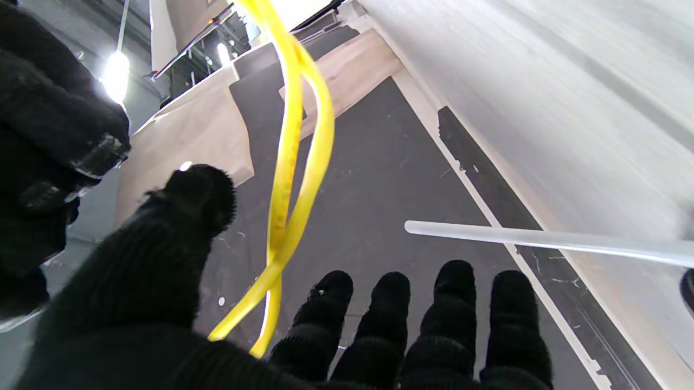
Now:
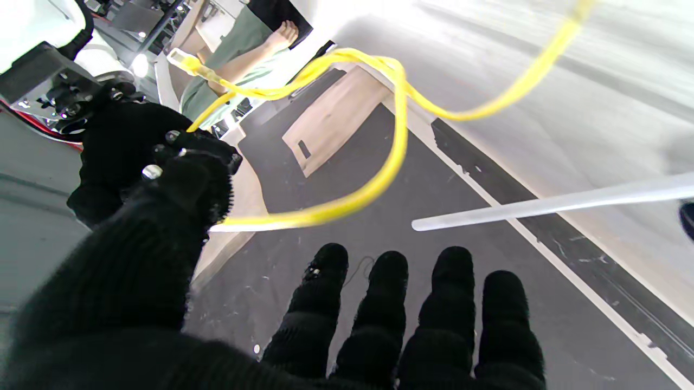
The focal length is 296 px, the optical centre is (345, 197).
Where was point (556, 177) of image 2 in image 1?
[555, 196]
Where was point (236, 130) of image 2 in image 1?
[229, 69]
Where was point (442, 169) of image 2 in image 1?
[439, 162]
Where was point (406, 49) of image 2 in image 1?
[435, 24]
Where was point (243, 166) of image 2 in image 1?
[233, 113]
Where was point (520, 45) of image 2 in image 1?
[571, 53]
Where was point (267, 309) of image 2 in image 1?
[235, 265]
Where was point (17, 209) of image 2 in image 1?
out of view
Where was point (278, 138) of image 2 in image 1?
[274, 91]
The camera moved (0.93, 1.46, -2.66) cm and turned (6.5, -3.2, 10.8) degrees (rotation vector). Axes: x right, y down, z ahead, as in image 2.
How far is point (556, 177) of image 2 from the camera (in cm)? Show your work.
Match in image 1: (555, 196)
Lens distortion: small
Without the rotation = (555, 196) rotated by (-6.5, 3.2, -10.8) degrees = (580, 187)
Disparity in x = 580 - 556 = 24 px
Pixels from centre = 580 - 345 = 235 px
Depth = (focal length × move right - pixels from centre × move ahead) / disparity = (296 × 0.93 - 235 × (-2.66)) / 24 = (275.28 - (-625.1)) / 24 = 900.38 / 24 = 37.5 cm
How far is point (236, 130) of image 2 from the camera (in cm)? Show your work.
Match in image 1: (229, 69)
Lens distortion: small
Without the rotation = (229, 69) rotated by (-6.5, 3.2, -10.8) degrees = (234, 130)
Disparity in x = 234 - 236 = -2 px, too small to triangulate
Depth by eye ≈ 126.2 cm
